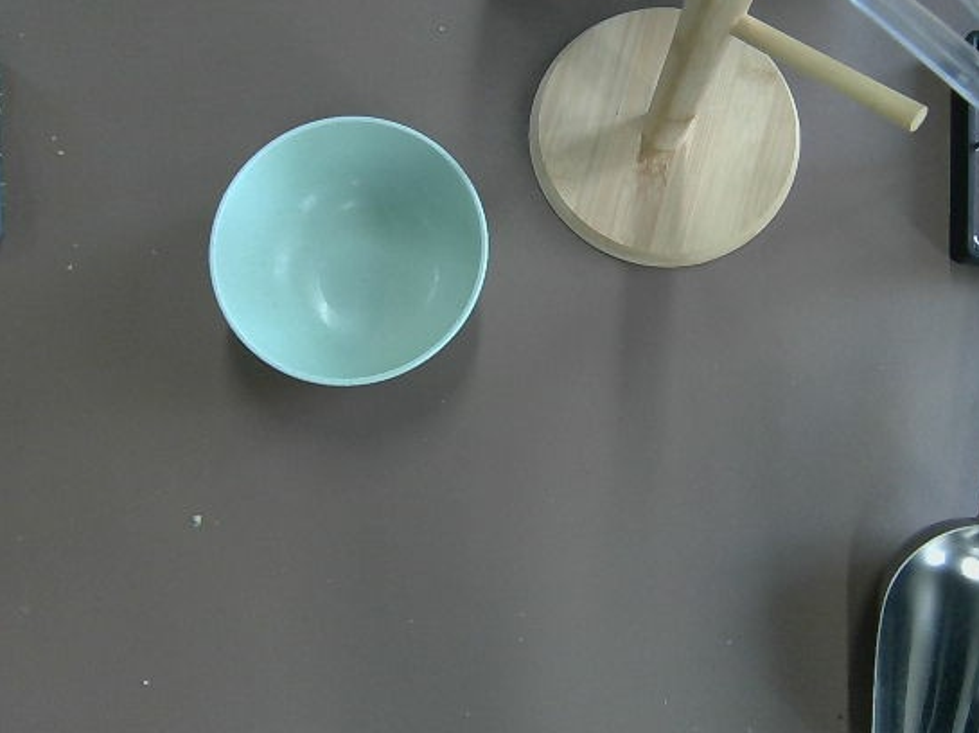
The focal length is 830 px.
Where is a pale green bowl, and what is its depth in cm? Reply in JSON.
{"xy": [352, 245], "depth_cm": 44.6}
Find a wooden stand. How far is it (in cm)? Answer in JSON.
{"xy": [663, 123], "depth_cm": 42.2}
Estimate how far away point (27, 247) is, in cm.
46.1
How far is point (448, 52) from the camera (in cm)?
48.1
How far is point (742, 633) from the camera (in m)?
0.421
